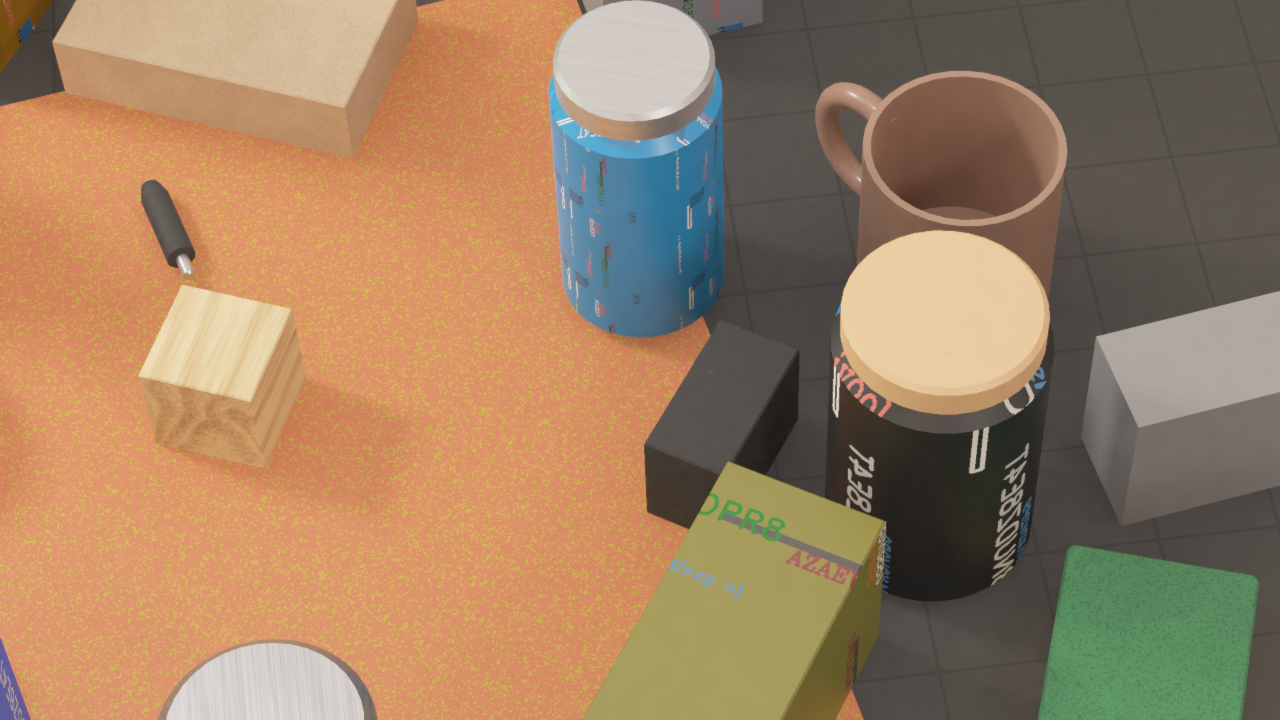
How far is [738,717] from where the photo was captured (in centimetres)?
105.2

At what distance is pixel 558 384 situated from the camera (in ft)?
4.051

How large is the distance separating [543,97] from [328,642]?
28.1 cm

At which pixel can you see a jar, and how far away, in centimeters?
[638,168], 115.6 centimeters

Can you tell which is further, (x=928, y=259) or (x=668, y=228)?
(x=668, y=228)

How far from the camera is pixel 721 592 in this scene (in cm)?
108.2

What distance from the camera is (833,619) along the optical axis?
42.31 inches

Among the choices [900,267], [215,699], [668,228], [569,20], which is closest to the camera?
[215,699]

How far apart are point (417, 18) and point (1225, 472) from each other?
409mm

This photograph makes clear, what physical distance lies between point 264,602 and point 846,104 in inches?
11.84

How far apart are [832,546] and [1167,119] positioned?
1.035 feet

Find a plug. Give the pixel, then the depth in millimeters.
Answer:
(168, 228), 1272 millimeters

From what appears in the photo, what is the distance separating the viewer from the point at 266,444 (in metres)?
1.208

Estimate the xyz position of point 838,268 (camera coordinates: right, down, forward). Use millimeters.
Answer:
(81, -37, 1267)

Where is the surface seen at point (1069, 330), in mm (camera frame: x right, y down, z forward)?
(172, -12, 1245)

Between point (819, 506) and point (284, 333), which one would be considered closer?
point (819, 506)

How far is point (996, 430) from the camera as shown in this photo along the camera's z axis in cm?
108.1

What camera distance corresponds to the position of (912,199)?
1.271 metres

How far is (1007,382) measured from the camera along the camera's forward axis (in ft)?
3.501
